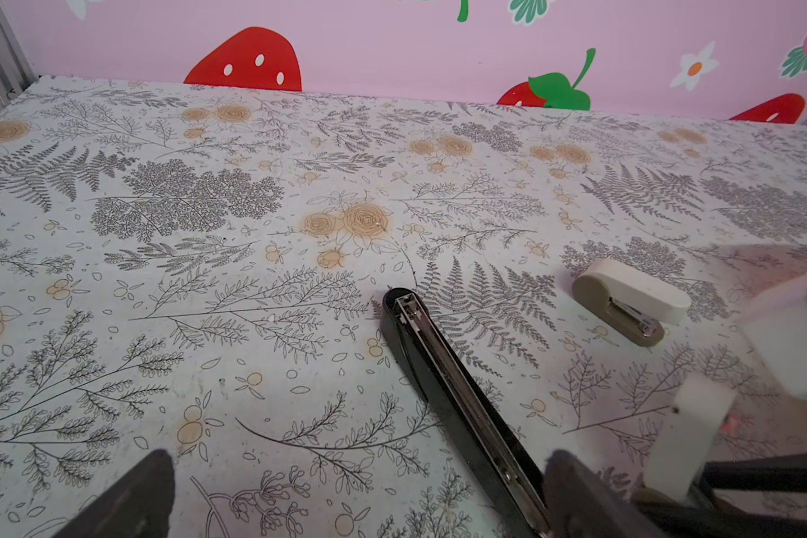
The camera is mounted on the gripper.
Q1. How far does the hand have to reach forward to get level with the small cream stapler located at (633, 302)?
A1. 16.0cm.

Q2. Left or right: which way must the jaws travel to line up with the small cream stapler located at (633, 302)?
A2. Right.

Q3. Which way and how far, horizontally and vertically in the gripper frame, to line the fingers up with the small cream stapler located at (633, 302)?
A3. Right: 19.6cm; down: 6.0cm.

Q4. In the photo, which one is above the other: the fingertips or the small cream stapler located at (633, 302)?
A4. The small cream stapler located at (633, 302).

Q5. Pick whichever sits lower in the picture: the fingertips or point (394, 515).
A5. Point (394, 515).

